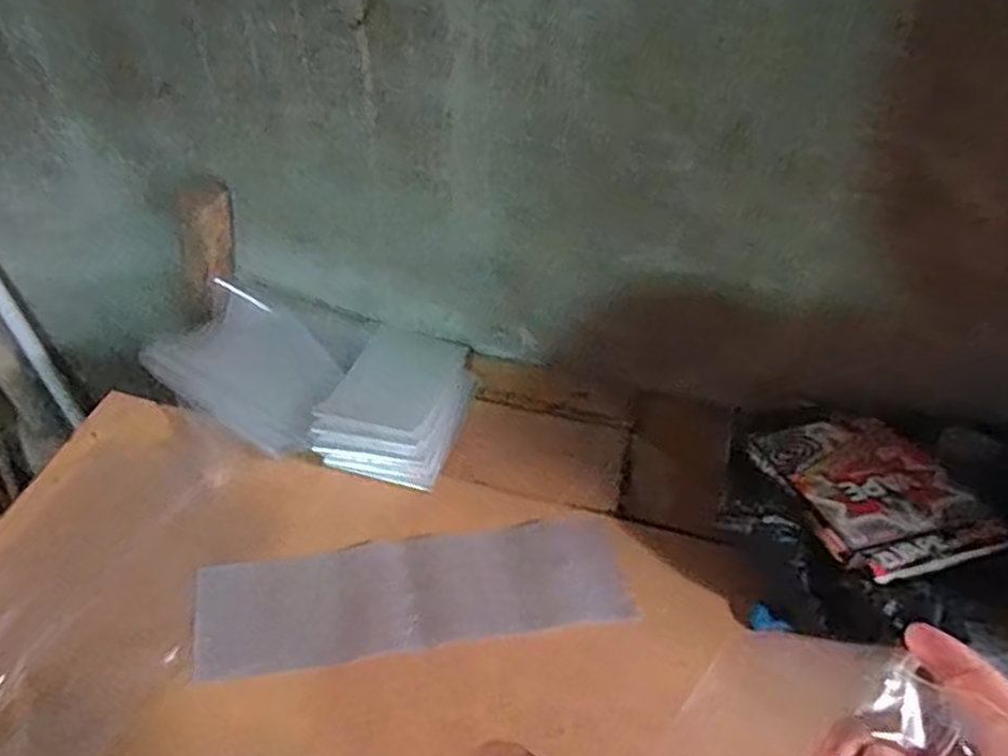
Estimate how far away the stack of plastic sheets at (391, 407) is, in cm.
83.5
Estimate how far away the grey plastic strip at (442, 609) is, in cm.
67.0
